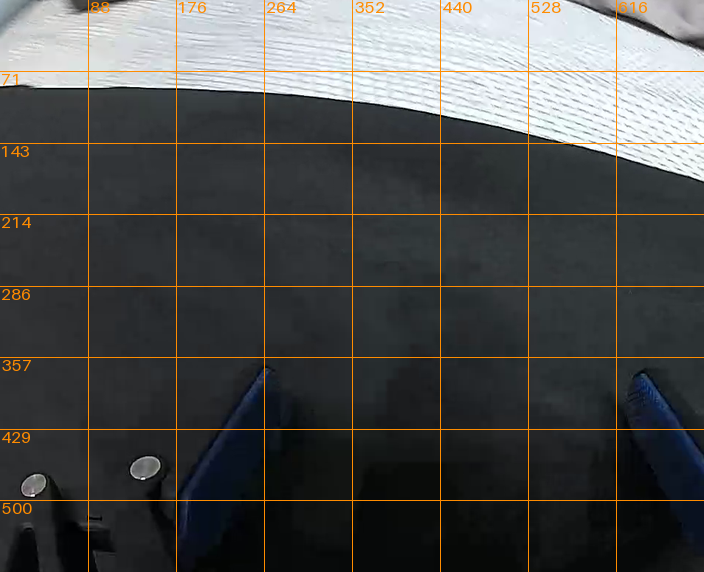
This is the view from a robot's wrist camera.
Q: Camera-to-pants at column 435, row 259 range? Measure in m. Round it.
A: 0.15 metres.
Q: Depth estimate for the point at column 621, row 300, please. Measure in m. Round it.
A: 0.13 metres.
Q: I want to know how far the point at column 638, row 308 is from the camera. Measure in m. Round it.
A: 0.13 metres.
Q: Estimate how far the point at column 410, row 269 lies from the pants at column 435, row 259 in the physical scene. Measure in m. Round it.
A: 0.01 metres.
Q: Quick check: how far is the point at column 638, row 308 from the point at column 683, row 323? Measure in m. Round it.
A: 0.02 metres.
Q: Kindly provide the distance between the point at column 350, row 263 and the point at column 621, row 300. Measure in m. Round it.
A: 0.09 metres.
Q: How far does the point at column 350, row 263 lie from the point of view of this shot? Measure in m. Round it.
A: 0.15 metres.
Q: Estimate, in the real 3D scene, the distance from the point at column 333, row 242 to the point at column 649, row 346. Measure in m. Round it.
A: 0.11 metres.
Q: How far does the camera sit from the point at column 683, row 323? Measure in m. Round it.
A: 0.13 metres.
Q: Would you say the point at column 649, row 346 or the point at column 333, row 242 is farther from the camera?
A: The point at column 333, row 242.
